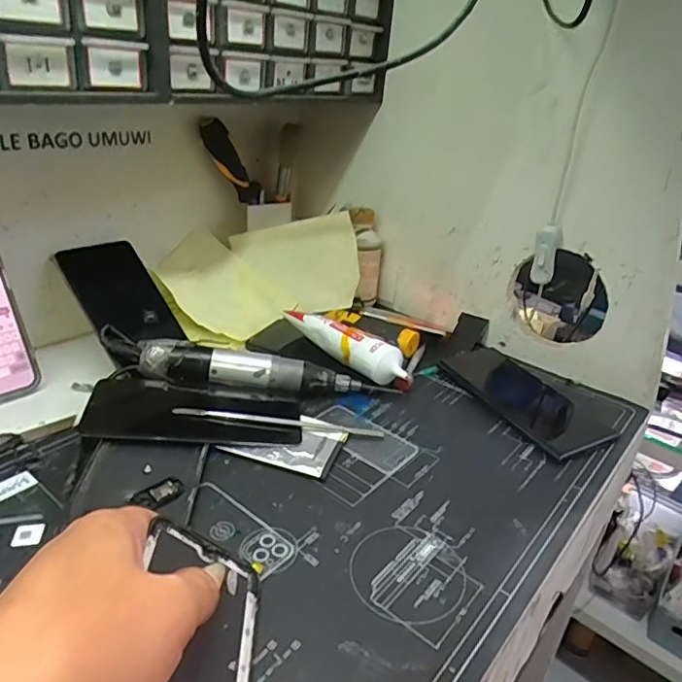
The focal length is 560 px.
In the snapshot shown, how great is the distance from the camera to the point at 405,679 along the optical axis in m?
0.286

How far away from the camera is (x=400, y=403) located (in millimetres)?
515

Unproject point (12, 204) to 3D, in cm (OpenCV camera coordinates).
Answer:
(-28.8, -11.9, 48.6)

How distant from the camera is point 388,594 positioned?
1.084 feet

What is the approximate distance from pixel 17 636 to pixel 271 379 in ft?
1.043

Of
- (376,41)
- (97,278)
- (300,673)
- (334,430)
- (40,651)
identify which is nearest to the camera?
(40,651)

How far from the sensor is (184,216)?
62.2cm

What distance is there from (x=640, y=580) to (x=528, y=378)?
1.936 ft

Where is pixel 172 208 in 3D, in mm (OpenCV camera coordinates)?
(-184, -145, 608)

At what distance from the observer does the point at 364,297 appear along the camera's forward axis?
671mm

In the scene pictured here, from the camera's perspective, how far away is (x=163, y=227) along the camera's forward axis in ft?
1.986

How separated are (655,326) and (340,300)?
0.314 metres

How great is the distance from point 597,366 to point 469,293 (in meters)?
0.155

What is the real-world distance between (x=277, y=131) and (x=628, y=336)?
0.458 metres

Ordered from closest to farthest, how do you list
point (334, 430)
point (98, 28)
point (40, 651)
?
point (40, 651)
point (98, 28)
point (334, 430)

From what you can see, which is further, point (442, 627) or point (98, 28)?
point (98, 28)

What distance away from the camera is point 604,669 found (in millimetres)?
1088

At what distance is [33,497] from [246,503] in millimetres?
141

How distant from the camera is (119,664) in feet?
0.644

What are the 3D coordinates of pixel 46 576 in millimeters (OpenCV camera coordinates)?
(-113, 90, 212)

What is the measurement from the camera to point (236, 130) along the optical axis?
0.633 metres

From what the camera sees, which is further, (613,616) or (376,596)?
(613,616)

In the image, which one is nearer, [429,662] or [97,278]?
[429,662]
